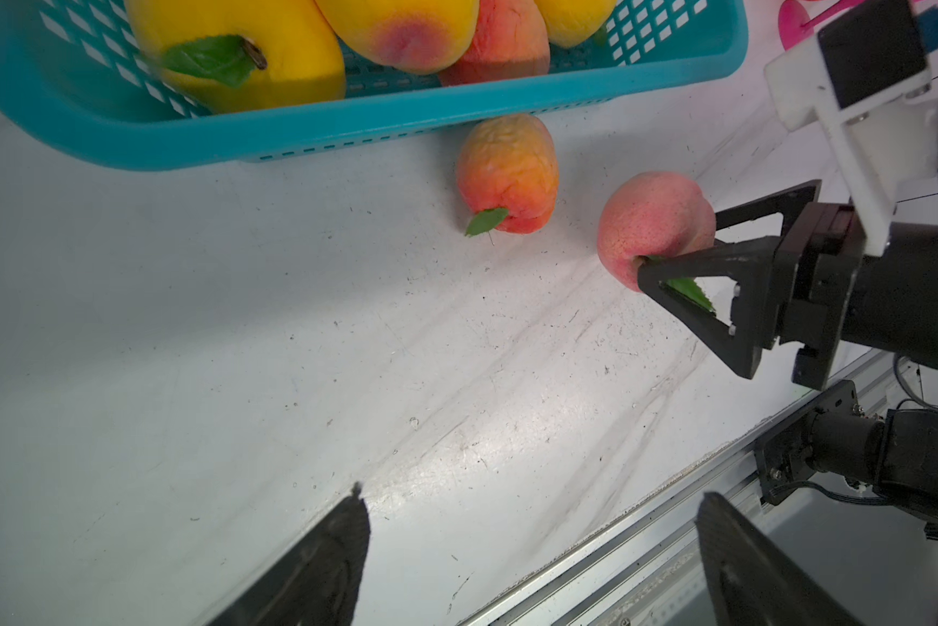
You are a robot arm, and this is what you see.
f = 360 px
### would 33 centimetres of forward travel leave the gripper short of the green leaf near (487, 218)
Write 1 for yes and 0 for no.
0

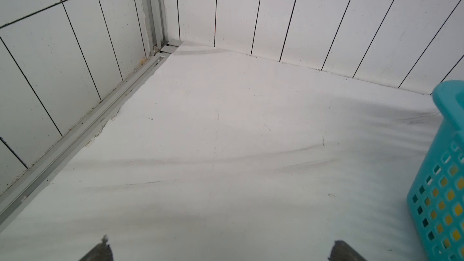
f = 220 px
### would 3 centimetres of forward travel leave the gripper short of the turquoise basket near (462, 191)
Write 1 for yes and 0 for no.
1

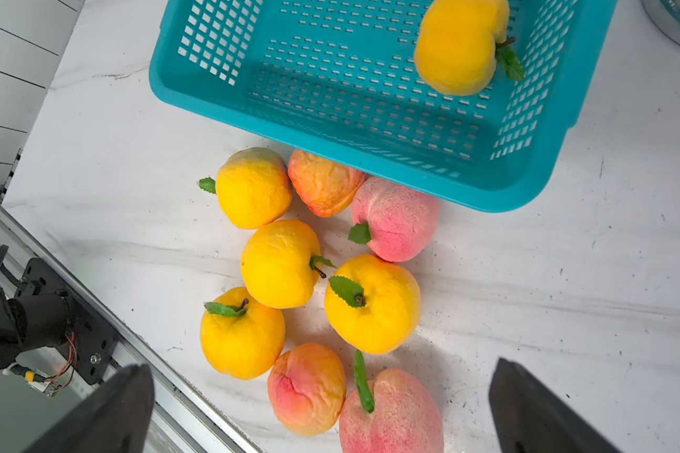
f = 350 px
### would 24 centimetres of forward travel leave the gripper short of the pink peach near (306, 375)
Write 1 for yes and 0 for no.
0

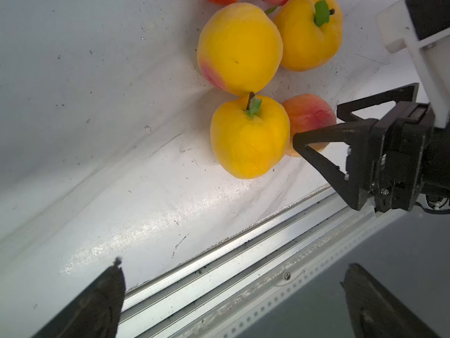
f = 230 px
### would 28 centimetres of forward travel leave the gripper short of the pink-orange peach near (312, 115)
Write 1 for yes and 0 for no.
0

